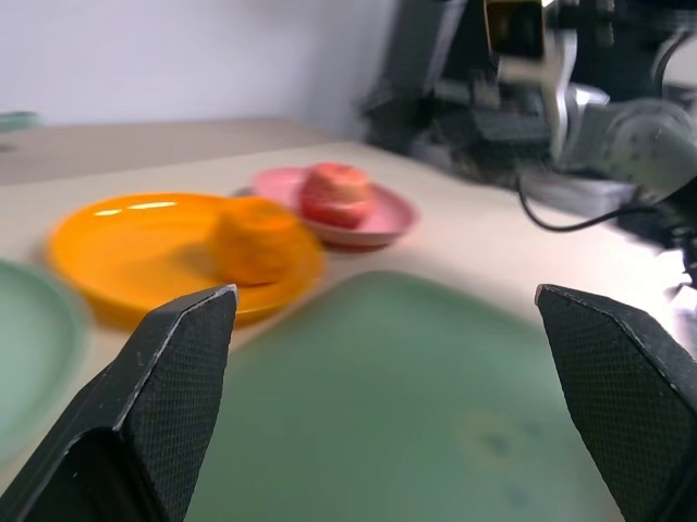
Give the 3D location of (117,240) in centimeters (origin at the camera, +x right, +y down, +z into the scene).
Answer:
(-18.7, -1.8, 34.5)

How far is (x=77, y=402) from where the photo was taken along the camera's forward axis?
0.198ft

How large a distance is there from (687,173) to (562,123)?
0.397 feet

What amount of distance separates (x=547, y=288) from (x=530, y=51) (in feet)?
0.690

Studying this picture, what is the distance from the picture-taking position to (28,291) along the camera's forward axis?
0.857 feet

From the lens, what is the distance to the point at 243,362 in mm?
262

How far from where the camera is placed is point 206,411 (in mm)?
83

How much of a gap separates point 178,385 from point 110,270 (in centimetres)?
27.8

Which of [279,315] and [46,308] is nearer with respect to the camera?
[46,308]

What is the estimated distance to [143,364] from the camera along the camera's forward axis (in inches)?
2.54

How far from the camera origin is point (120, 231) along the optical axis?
0.358 meters

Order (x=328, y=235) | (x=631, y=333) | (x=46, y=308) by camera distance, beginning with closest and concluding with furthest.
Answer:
(x=631, y=333) < (x=46, y=308) < (x=328, y=235)

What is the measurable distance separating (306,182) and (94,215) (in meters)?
0.195

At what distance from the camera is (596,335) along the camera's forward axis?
7.9 cm

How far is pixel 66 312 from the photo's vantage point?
0.819 ft

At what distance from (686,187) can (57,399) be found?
1.373 ft

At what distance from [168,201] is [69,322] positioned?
18.4 cm

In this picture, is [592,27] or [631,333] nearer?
[631,333]

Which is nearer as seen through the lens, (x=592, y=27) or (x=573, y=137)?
(x=592, y=27)

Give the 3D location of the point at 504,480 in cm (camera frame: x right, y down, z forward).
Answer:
(8.2, 11.4, 22.3)

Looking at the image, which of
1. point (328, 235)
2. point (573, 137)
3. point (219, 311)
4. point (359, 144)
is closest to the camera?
point (219, 311)

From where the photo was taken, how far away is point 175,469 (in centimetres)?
6.8

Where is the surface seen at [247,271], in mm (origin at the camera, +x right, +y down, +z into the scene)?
(-77, 7, 327)
